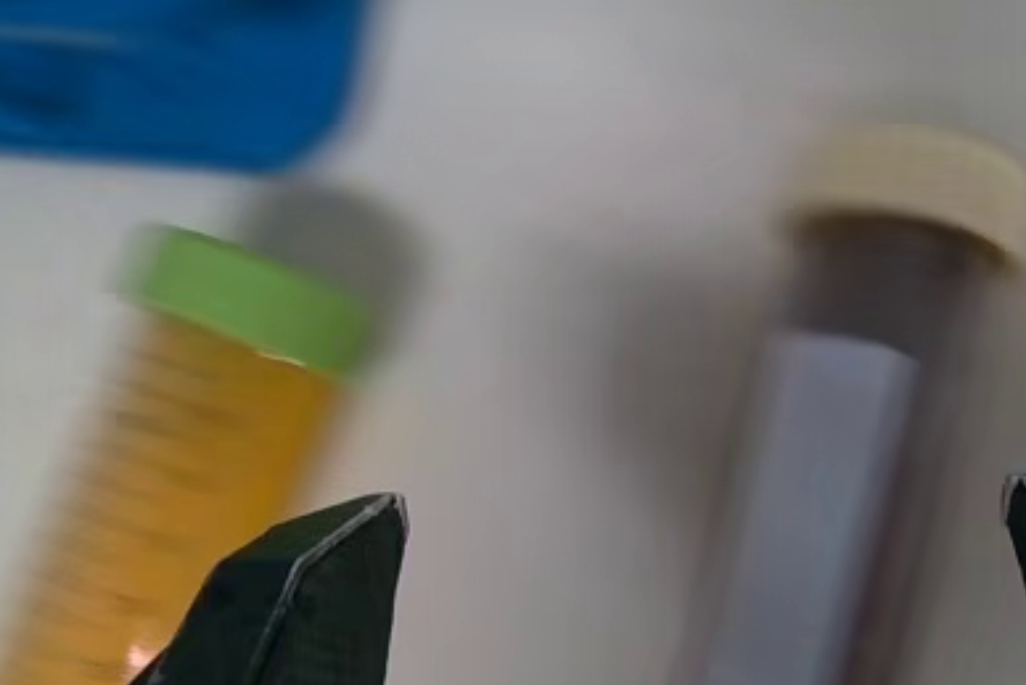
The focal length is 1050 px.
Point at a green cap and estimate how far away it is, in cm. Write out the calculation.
Location: (191, 276)
Opposite edges: (140, 256), (364, 343)
Size in pixels = sqrt((364 - 140)^2 + (343 - 256)^2) = 240 px
Real size ≈ 3.5 cm
Depth = focal length * real size / size in pixels = 1050 * 3.5 / 240 = 15.3 cm
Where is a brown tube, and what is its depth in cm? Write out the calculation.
Location: (916, 215)
Opposite edges: (727, 496), (923, 553)
Size in pixels = sqrt((923 - 727)^2 + (553 - 496)^2) = 204 px
Real size ≈ 2.5 cm
Depth = focal length * real size / size in pixels = 1050 * 2.5 / 204 = 12.9 cm
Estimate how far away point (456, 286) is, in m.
0.164
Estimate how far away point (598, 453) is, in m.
0.155
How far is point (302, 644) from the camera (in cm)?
7.3
